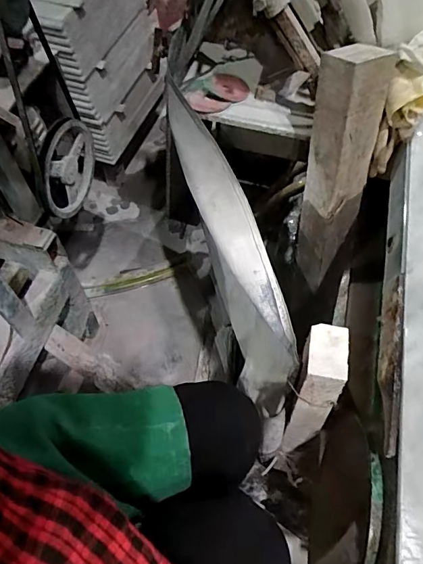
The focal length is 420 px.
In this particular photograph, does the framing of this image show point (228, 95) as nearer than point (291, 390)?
No

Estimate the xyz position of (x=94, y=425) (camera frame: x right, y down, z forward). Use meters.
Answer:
(-0.127, 0.155, 0.452)

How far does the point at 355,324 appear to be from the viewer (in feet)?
2.771

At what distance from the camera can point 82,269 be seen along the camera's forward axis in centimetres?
131.5

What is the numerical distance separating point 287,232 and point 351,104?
26.48 inches

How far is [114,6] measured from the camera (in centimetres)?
108.6

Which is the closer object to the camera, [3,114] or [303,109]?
[3,114]

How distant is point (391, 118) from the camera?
2.199 ft

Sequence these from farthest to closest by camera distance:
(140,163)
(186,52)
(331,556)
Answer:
(140,163) → (186,52) → (331,556)

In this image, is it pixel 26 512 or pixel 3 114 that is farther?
pixel 3 114

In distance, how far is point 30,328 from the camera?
86.9 centimetres

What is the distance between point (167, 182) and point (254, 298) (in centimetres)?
87.7

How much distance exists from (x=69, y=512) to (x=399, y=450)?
0.344 m

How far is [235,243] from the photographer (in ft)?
2.344

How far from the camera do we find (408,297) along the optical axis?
54.0 centimetres

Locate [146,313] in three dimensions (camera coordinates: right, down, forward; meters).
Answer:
(-0.202, 0.098, 1.300)

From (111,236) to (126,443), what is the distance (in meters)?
1.037

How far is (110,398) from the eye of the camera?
485mm

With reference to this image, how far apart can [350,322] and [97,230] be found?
0.879 meters

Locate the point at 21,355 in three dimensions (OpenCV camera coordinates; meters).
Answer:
(-0.387, 0.149, 0.845)

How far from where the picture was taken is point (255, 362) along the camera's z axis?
78.6 cm

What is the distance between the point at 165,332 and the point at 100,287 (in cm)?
24.8

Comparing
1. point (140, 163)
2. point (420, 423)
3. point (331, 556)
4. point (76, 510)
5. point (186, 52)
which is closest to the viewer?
point (76, 510)
